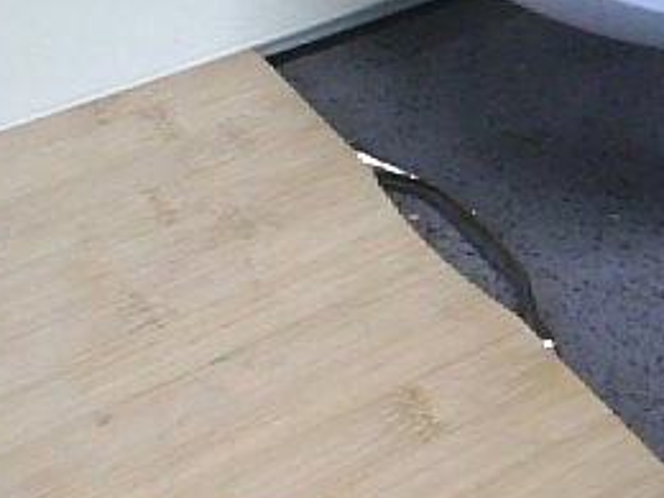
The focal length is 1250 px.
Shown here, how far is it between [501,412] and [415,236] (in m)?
0.07

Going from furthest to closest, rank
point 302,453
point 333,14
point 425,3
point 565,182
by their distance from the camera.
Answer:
point 425,3
point 333,14
point 565,182
point 302,453

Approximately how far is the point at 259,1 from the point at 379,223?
0.15m

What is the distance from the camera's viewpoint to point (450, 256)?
16.29 inches

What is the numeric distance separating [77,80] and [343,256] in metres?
0.14

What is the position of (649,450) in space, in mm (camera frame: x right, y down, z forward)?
(87, 55, 341)

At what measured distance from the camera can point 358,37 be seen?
50.4 centimetres

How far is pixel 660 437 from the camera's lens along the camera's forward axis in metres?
0.36

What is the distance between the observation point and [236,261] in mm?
390

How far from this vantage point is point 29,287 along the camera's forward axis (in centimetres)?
38.0

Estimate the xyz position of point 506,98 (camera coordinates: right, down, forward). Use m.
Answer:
(0.067, -0.057, 0.477)

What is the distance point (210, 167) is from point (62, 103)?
0.250ft

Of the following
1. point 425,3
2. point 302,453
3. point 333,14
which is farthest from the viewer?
point 425,3

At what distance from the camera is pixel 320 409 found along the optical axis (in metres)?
0.35

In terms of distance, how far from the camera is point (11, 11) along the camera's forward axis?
504 millimetres

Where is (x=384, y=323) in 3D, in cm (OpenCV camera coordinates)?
(1.6, 2.2, 37.2)

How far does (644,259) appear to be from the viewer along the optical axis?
1.366 ft

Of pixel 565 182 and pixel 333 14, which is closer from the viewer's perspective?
pixel 565 182

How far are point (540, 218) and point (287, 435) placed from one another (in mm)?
136

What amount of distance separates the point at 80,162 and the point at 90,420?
0.11 meters

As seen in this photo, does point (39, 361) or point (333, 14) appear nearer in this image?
point (39, 361)

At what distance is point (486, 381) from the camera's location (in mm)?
357
